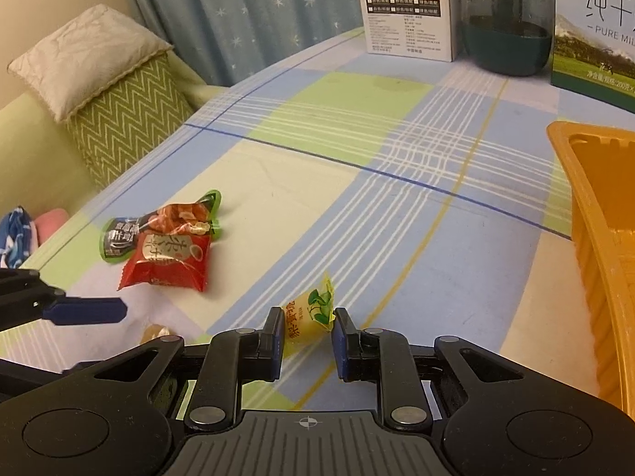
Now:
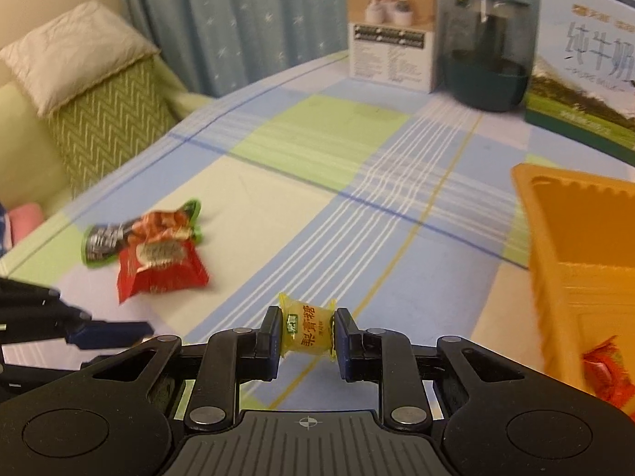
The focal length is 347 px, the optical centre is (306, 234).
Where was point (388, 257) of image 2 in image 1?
[421, 233]
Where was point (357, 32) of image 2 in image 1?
[370, 5]
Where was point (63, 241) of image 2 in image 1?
[82, 240]
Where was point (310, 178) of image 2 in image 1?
[333, 155]
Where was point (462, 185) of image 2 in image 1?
[494, 152]
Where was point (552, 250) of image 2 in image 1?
[599, 213]
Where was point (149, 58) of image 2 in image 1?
[163, 54]
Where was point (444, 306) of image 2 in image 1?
[484, 282]
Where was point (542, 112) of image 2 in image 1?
[569, 73]
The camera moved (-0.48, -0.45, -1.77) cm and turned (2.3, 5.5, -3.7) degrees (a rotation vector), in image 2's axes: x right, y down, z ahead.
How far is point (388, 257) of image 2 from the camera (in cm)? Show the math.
Match in image 1: (421, 233)
Lens distortion: small
With the camera's turn undone = (421, 233) rotated by (-2.3, -5.5, 3.7) degrees = (385, 253)
Disparity in y = 253 - 257 = -4 px, too small to triangulate
Estimated depth ≈ 24.1 cm
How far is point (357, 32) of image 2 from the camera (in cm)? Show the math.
Match in image 1: (370, 5)
Lens distortion: too large to triangulate
Estimated depth ≈ 44.6 cm
